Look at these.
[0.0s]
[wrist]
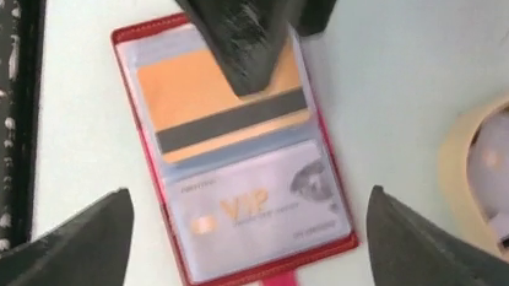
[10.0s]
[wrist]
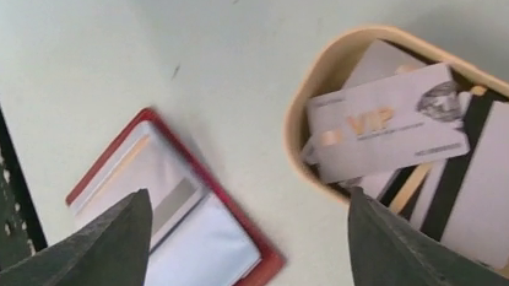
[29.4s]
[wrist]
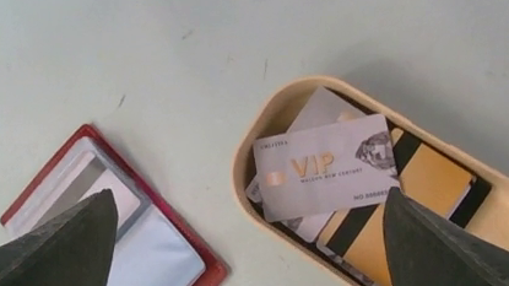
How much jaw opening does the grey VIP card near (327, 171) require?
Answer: approximately 5.3 centimetres
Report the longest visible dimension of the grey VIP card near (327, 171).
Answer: approximately 9.0 centimetres
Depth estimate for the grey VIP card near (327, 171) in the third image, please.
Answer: approximately 32.9 centimetres
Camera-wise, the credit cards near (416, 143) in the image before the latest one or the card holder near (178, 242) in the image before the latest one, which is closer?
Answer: the credit cards
